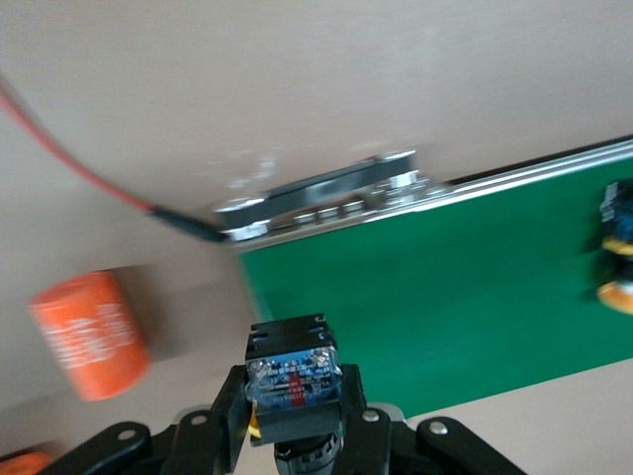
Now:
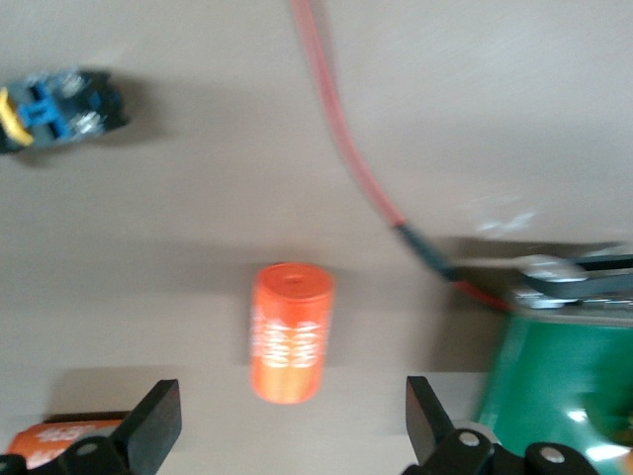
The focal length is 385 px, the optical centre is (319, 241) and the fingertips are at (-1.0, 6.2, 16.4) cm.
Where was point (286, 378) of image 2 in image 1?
[88, 375]
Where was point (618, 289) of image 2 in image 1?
[313, 202]
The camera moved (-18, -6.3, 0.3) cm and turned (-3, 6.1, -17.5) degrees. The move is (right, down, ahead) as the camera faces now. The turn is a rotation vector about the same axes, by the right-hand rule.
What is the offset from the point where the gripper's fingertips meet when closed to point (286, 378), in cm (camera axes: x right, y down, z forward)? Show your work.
Match in image 1: (88, 375)
Lens distortion: small
Corrected for the turn = (88, 375) rotated by (3, -6.1, 17.5) degrees = (3, 276)
Parallax in x = 3 - 286 = -283 px
Pixels from centre = 3 - 319 = -316 px
Depth = (focal length * move right - pixels from centre * move ahead) / parallax = (385 * (-18) - (-316) * 0.3) / (-283) = (-6930 - (-94.8)) / (-283) = -6835.2 / (-283) = 24.2 cm
Right of the camera = (x - centre x) * depth / focal length = (286 - 319) * 24.2 / 385 = -2.1 cm
Down from the camera = (y - centre y) * depth / focal length = (378 - 241) * 24.2 / 385 = 8.6 cm
Offset = (right, down, depth) - fingertips = (-2.1, 8.6, 24.2) - (-1.0, 6.2, 16.4) = (-1.1, 2.4, 7.8) cm
Between the fingers? no
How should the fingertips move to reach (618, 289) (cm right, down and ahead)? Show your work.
Match in image 1: (313, 202)
Lens distortion: small
Corrected for the turn = (313, 202) rotated by (3, -6.1, 17.5) degrees = (288, 175)
Parallax in x = 288 - 618 = -330 px
Pixels from centre = 288 - 319 = -31 px
Depth = (focal length * move right - pixels from centre * move ahead) / parallax = (385 * (-18) - (-31) * 0.3) / (-330) = (-6930 - (-9.3)) / (-330) = -6920.7 / (-330) = 21.0 cm
Right of the camera ~ 16.5 cm
Down from the camera ~ 2.6 cm
Offset = (right, down, depth) - fingertips = (16.5, 2.6, 21.0) - (-1.0, 6.2, 16.4) = (17.5, -3.6, 4.6) cm
Between the fingers? no
